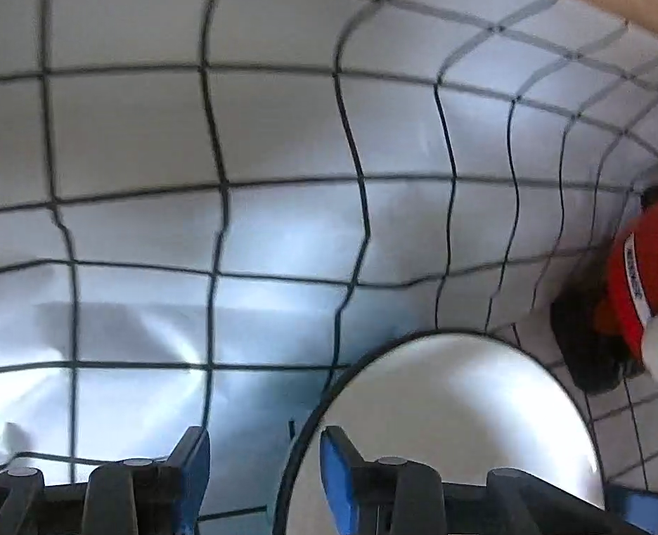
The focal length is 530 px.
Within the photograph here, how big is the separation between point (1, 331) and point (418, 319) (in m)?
0.157

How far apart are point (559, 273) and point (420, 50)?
0.561 ft

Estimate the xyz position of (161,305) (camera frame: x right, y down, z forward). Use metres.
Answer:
(-0.057, 0.013, 0.173)

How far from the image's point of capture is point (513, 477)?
9.1cm

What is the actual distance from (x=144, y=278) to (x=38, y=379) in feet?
0.167

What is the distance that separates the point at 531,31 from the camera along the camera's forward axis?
172mm

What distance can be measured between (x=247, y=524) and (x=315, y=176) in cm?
13.8

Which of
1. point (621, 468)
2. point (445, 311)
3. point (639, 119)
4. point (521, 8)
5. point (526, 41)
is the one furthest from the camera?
point (621, 468)

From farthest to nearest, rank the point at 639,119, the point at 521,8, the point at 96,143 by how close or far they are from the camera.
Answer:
the point at 639,119
the point at 521,8
the point at 96,143

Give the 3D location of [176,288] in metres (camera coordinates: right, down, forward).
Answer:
(-0.051, 0.007, 0.171)

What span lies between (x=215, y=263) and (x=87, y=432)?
75 mm

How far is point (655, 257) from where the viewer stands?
0.768 feet

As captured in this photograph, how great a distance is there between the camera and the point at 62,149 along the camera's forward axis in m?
0.130

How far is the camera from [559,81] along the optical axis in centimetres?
21.2

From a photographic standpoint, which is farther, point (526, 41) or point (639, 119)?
point (639, 119)

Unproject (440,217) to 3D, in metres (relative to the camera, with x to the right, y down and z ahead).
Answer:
(0.044, -0.020, 0.203)

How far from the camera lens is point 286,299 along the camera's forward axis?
183mm

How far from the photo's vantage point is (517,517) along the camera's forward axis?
76 millimetres

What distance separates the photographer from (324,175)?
0.553 ft

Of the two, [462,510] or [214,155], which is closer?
[462,510]

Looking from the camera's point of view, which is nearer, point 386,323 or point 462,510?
point 462,510

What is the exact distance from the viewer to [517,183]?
23.6 centimetres

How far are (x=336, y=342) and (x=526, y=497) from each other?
11.9cm
